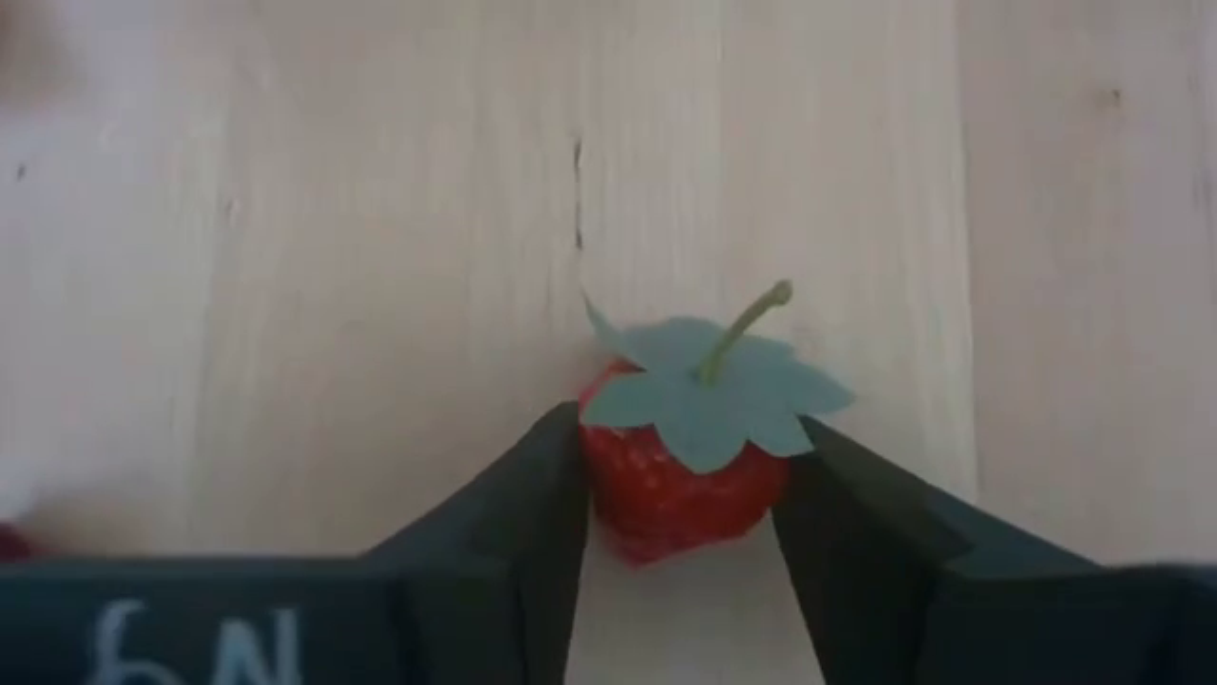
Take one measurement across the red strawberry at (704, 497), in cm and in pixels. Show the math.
Real span ≈ 2.7 cm
Endpoints: (594, 494), (776, 499)
Span in the image = √((776 - 594)² + (499 - 494)²) = 182 px
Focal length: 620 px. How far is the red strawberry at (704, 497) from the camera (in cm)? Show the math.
Depth = focal length × real span / span in the image = 620 × 2.7 / 182 = 9.2 cm
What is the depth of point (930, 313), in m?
0.113
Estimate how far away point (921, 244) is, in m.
0.115
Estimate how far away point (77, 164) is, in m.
0.108
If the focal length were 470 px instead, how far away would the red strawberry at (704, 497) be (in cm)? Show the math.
Depth = focal length × real span / span in the image = 470 × 2.7 / 182 = 7.0 cm
